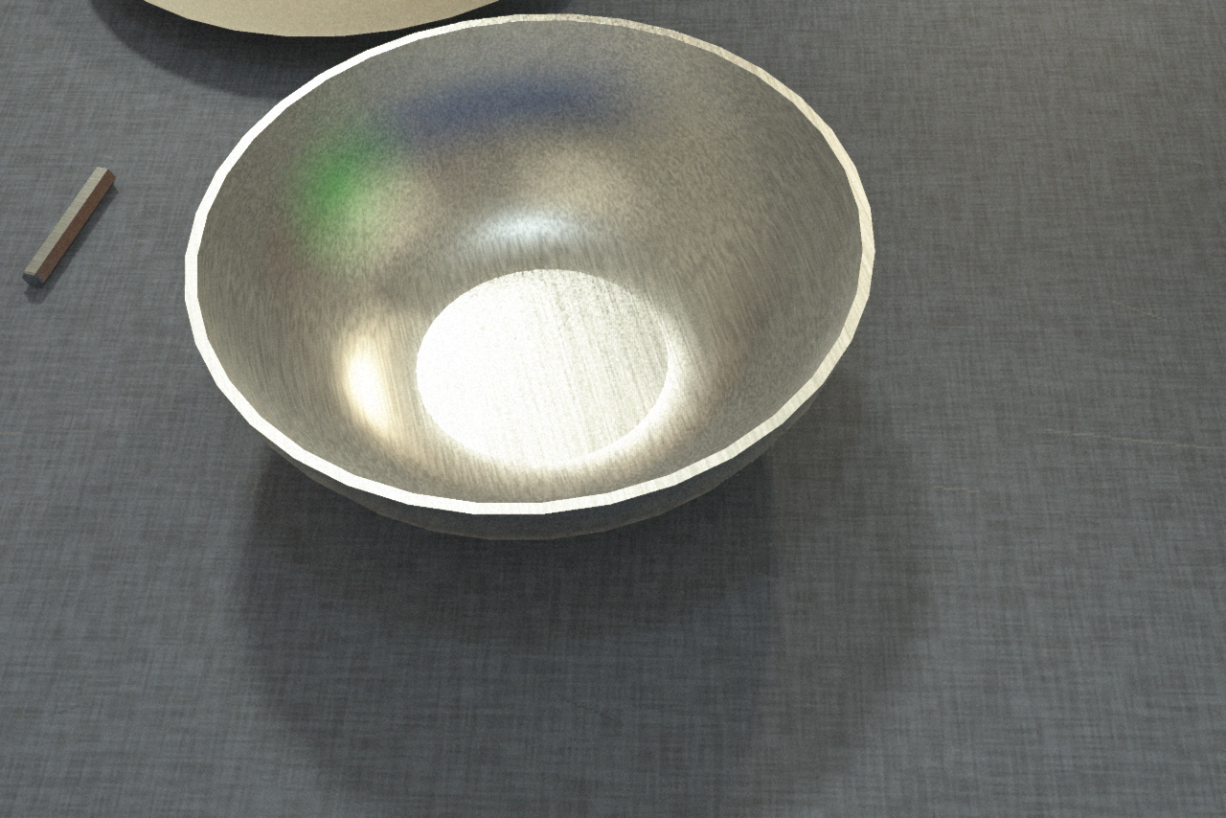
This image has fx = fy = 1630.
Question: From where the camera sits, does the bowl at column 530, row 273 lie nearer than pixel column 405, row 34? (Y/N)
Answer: Y

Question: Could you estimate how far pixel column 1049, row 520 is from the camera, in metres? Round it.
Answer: 0.42 m

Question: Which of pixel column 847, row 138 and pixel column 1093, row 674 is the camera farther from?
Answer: pixel column 847, row 138

